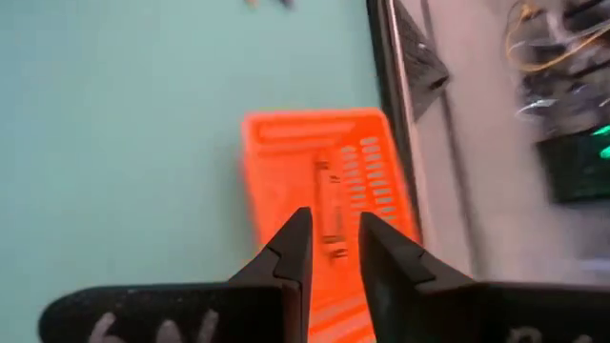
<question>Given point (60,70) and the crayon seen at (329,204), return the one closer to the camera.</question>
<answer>point (60,70)</answer>
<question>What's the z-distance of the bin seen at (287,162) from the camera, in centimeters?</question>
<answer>25.0 cm</answer>
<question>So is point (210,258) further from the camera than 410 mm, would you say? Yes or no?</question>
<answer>no</answer>
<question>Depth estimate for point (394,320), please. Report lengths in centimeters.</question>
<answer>7.5 cm</answer>
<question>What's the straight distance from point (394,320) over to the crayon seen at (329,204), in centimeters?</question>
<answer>18.5 cm</answer>
